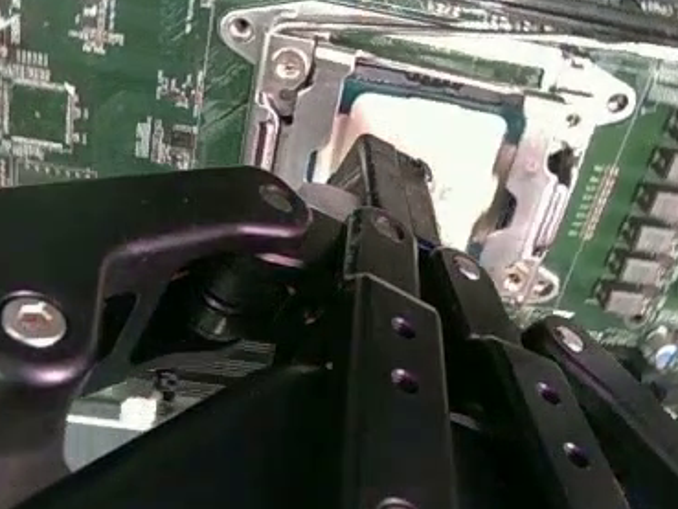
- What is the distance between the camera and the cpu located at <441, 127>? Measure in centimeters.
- ~17.5 centimeters
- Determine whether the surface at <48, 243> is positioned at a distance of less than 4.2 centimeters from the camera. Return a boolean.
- False
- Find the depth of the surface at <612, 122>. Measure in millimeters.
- ~184 millimeters
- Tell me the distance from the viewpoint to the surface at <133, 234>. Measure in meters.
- ~0.088 meters
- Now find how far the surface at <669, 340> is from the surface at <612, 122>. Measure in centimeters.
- ~7.3 centimeters
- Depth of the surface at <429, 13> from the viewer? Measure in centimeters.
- ~16.6 centimeters
